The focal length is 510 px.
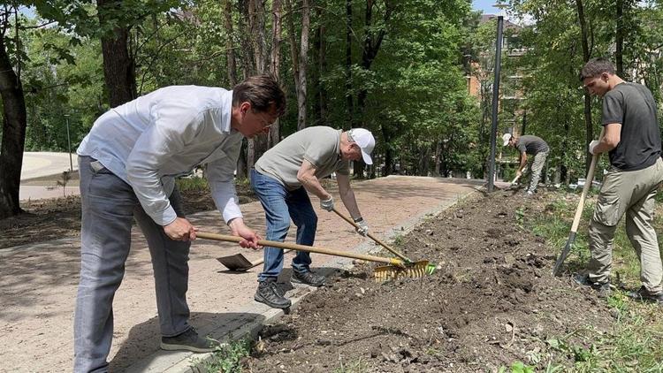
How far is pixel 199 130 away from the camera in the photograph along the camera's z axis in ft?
8.73

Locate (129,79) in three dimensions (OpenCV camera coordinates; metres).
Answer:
(-3.64, -1.94, 9.25)

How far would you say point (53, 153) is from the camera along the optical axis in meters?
46.0

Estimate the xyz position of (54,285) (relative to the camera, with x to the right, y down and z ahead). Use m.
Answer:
(-2.57, 0.92, 4.76)

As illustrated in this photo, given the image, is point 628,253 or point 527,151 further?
point 527,151

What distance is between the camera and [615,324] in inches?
152

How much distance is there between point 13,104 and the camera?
8.83 metres

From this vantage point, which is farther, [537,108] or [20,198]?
[537,108]

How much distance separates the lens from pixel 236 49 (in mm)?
15391

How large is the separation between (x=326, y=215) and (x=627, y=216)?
5.47 m

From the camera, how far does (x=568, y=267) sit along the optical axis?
17.7 feet

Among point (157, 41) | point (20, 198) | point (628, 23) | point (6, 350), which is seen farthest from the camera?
point (157, 41)

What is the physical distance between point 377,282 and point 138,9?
5237 mm

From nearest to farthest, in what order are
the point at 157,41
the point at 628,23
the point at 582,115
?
1. the point at 628,23
2. the point at 157,41
3. the point at 582,115

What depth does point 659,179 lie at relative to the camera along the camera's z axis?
4.41 m

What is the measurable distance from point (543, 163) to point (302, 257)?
29.0 feet

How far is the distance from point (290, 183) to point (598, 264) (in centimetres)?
285

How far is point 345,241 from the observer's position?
705 centimetres

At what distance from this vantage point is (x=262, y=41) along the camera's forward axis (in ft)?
40.7

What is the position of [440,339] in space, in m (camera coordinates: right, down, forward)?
(0.74, 1.03, 3.46)

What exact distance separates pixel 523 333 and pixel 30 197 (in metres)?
15.2

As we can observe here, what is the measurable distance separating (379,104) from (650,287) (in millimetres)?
17404

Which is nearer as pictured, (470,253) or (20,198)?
(470,253)
